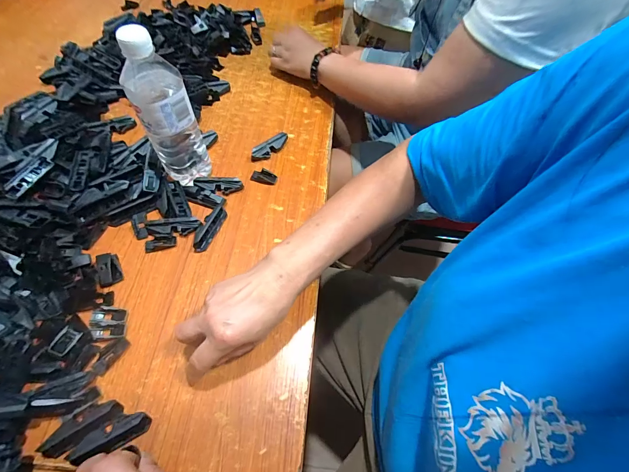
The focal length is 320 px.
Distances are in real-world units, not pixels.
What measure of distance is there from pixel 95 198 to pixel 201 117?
0.234 m

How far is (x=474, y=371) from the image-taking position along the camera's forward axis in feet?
0.763

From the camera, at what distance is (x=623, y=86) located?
0.580 ft

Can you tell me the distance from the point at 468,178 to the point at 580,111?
97 mm

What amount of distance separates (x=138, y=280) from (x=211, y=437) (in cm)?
21.2

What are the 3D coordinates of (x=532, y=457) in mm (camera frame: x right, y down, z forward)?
(121, 123, 176)

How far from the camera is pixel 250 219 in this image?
46.9 centimetres

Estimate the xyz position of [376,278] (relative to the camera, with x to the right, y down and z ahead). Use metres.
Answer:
(0.104, 0.071, 0.538)

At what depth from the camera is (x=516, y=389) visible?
20.3cm

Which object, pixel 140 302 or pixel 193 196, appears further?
pixel 193 196

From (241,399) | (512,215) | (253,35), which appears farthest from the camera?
(253,35)

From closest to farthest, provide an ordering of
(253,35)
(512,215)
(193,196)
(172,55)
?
(512,215)
(193,196)
(172,55)
(253,35)

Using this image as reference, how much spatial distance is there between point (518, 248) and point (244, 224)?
34.4cm

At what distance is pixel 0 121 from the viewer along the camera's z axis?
52.0 cm

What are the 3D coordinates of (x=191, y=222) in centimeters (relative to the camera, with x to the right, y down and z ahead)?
(-17.2, -1.8, 44.5)

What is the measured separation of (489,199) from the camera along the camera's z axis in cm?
27.7

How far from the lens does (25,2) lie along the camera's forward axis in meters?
0.772

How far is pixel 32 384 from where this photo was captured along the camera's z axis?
0.343 meters

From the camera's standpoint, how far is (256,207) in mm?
480

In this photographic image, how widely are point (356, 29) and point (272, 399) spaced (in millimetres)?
1018

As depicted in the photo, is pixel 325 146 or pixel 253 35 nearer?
pixel 325 146

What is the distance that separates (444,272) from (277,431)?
234 mm

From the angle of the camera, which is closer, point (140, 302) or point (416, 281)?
point (140, 302)
